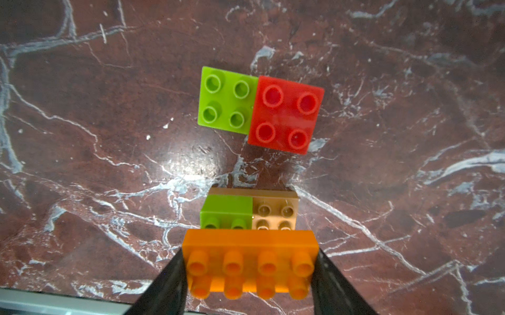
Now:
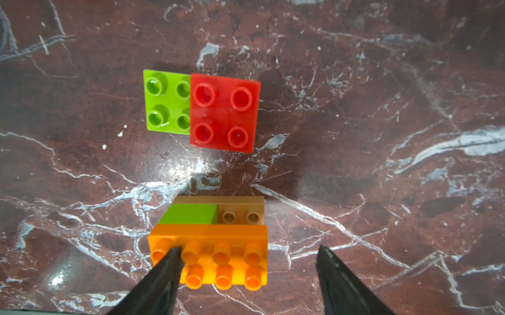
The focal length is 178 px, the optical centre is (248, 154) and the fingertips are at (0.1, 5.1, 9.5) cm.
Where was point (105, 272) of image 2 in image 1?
[131, 260]
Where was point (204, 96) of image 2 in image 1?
[271, 97]
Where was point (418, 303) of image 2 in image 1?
[430, 309]
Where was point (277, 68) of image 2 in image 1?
[327, 75]
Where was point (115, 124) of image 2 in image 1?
[162, 116]
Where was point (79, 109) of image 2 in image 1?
[129, 99]
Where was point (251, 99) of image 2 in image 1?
[317, 104]
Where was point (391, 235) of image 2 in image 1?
[413, 242]
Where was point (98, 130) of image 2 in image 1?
[144, 120]
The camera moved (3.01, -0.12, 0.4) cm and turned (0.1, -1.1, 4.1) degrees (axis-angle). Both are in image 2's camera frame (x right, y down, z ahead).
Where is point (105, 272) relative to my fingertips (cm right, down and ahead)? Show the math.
Same point in image 1: (131, 260)
Lens distortion: small
Without the rotation = (131, 260) rotated by (-0.1, 1.1, -4.1) degrees = (143, 267)
Parallax in x = 143 - 105 = 38 px
Pixels from centre = 143 - 248 = -105 px
Depth = (focal length * move right - pixels from centre * move ahead) / parallax = (178 * 3.01 - (-105) * 0.4) / 38 = (535.78 - (-42)) / 38 = 577.78 / 38 = 15.2 cm
Right of the camera ≈ -12.2 cm
Down from the camera ≈ 9.4 cm
From the fingertips = (right, down, depth) - fingertips = (-12.2, 9.4, 15.2) - (0.1, 5.1, 9.5) = (-12.3, 4.3, 5.7) cm
Between the fingers? no
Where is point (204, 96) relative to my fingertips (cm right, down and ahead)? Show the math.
Same point in image 1: (271, 97)
Lens distortion: small
Without the rotation = (271, 97) rotated by (-0.1, 1.1, -4.1) degrees = (270, 96)
Parallax in x = 270 - 204 = 66 px
Pixels from centre = 270 - 248 = 22 px
Depth = (focal length * move right - pixels from centre * move ahead) / parallax = (178 * 3.01 - 22 * 0.4) / 66 = (535.78 - 8.8) / 66 = 526.98 / 66 = 8.0 cm
Right of the camera ≈ -2.0 cm
Down from the camera ≈ -2.4 cm
From the fingertips = (right, down, depth) - fingertips = (-2.0, -2.4, 8.0) - (0.1, 5.1, 9.5) = (-2.1, -7.5, -1.5) cm
Between the fingers? no
